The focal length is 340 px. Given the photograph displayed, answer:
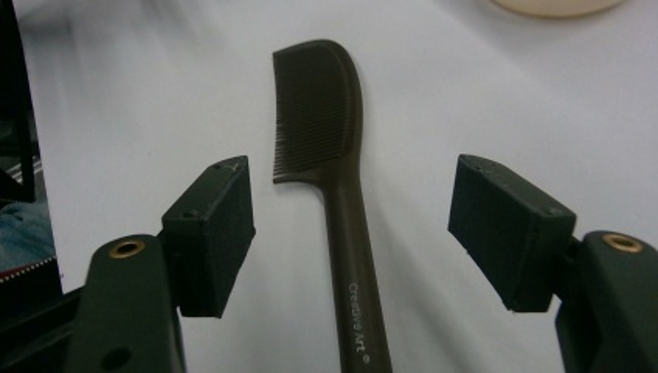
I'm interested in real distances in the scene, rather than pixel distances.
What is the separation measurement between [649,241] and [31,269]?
1.033 ft

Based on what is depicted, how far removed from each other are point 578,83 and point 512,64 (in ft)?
0.110

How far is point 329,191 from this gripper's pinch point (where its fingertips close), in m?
0.049

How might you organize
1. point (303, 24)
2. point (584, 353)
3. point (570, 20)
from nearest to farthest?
point (584, 353) → point (570, 20) → point (303, 24)

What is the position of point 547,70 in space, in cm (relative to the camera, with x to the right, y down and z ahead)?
(12.0, -6.3, 18.4)

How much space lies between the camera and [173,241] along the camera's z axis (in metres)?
0.073

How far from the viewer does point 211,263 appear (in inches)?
2.92

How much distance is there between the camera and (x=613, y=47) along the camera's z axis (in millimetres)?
183

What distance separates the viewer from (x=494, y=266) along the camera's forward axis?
84 millimetres

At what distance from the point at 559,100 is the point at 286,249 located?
16.0 centimetres

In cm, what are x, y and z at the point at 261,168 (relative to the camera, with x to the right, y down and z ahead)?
(-3.7, -1.0, 18.9)

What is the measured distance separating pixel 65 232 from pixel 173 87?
112mm

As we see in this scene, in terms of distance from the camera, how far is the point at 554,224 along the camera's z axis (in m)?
0.070

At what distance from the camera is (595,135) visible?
0.162m

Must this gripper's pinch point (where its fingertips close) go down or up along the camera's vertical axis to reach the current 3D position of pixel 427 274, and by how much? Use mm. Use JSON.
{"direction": "down", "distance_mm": 32}

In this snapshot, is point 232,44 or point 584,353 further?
point 232,44

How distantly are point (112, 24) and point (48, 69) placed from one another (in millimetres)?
62

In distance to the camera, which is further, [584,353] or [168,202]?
[168,202]

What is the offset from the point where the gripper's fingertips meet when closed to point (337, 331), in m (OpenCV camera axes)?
(-0.005, 0.052, 0.024)

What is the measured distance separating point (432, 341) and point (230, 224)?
0.322ft

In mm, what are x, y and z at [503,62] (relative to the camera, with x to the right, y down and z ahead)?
(100, -70, 191)

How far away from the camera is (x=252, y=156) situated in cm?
19.4

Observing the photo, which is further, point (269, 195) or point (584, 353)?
point (269, 195)

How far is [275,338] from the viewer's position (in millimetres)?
146

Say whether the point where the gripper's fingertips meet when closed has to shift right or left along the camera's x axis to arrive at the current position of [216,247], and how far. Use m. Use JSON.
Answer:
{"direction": "left", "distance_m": 0.034}

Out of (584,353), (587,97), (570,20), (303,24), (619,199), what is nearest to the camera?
(584,353)

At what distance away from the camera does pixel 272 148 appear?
0.193 m
